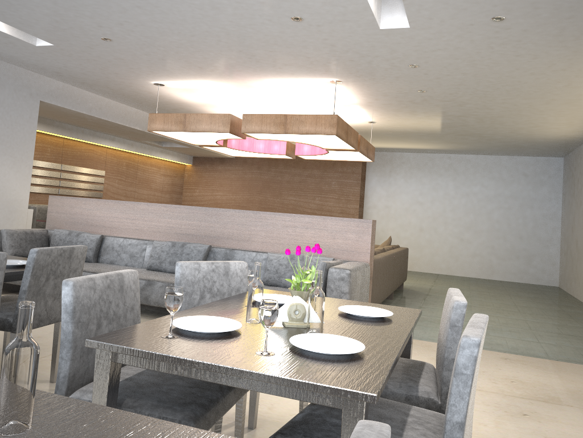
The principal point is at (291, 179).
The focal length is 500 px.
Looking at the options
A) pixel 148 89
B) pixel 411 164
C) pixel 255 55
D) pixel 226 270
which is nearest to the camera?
pixel 226 270

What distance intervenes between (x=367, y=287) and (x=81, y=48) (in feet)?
12.0

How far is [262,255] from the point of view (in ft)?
15.6

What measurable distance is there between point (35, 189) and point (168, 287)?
7409 mm

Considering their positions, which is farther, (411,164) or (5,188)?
(411,164)

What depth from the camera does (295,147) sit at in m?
8.16

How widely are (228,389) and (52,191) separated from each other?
759cm

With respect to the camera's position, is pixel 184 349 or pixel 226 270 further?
pixel 226 270

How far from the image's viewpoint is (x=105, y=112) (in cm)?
745

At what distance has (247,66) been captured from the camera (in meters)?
5.26

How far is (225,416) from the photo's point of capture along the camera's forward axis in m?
2.45

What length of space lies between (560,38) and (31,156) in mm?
5839

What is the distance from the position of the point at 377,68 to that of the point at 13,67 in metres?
4.23

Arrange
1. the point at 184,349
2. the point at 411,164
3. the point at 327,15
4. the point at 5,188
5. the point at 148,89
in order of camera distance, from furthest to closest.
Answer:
the point at 411,164 > the point at 148,89 > the point at 5,188 > the point at 327,15 > the point at 184,349

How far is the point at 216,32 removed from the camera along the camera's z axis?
4318mm

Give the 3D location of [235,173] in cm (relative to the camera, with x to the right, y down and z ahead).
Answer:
(-128, -14, 1158)

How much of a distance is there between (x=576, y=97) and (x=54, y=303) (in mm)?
5425

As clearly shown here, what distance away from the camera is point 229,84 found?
6.06 metres

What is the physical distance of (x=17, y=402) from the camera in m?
0.78

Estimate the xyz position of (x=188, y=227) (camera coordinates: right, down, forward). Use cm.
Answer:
(-107, 50, 521)

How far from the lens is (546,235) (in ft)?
32.2

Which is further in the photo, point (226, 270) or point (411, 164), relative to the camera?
point (411, 164)

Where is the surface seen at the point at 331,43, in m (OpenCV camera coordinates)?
(0.35, -1.18, 4.35)
